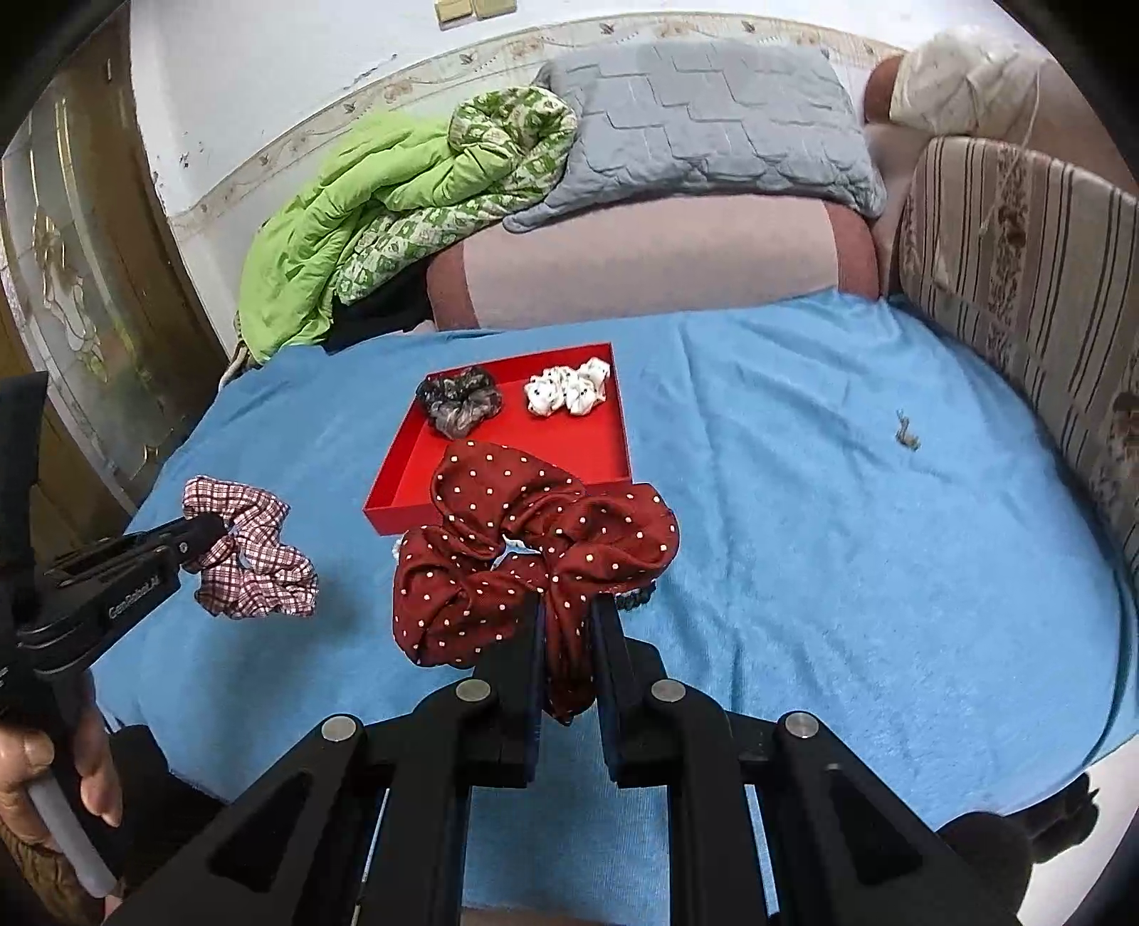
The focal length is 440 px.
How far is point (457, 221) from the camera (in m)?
0.618
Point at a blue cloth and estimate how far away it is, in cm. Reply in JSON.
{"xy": [777, 426], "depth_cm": 38.4}
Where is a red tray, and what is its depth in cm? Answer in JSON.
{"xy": [591, 448], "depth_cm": 41.5}
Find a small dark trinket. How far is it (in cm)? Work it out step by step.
Location: (456, 403)
Edge pixels: (429, 419), (490, 375)
Span in pixels = √((490 - 429)² + (419 - 375)²) = 75 px
Actual span ≈ 8.2 cm
Depth = focal length × actual span / span in pixels = 440 × 8.2 / 75 = 48.1 cm
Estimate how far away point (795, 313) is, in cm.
55.9
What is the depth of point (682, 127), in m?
0.498
